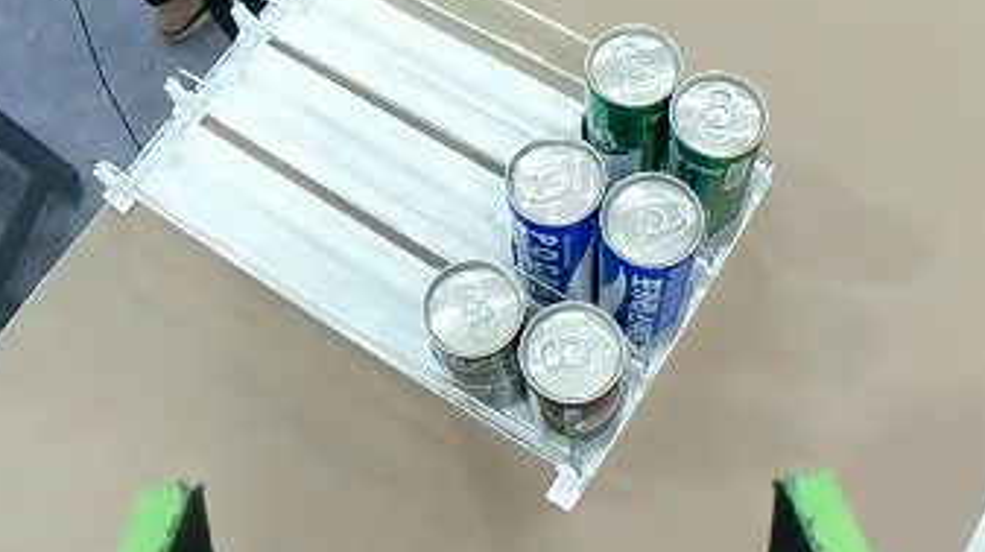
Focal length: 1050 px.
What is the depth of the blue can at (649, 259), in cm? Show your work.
True size ≈ 4.6 cm
Edges: (600, 259), (694, 259)
Size in pixels = 694 − 600 = 94 px
Distance = focal length × true size ÷ size in pixels = 1050 × 4.6 ÷ 94 = 51.4 cm
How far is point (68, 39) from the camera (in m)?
1.88
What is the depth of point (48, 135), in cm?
178.7
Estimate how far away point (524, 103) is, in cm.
70.8
